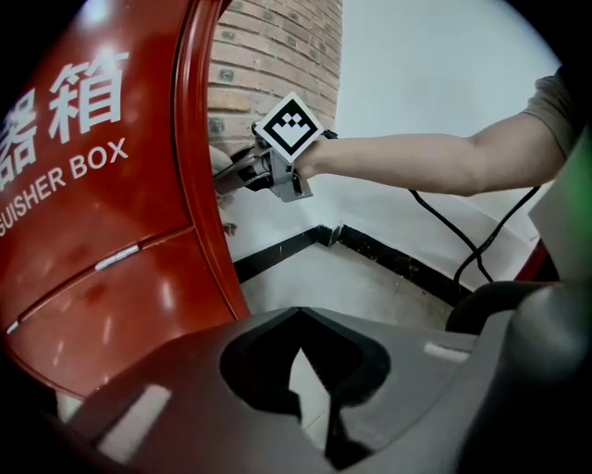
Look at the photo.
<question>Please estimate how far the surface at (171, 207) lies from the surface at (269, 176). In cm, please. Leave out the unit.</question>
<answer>16.9</answer>
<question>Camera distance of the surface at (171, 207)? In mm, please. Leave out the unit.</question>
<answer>71</answer>
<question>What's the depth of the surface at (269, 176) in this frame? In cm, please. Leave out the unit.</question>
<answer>21.4</answer>
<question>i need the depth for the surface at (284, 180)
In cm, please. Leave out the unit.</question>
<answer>20.1</answer>
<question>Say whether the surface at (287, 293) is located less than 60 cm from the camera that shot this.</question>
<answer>yes</answer>
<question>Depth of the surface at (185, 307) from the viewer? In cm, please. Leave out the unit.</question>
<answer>10.3</answer>
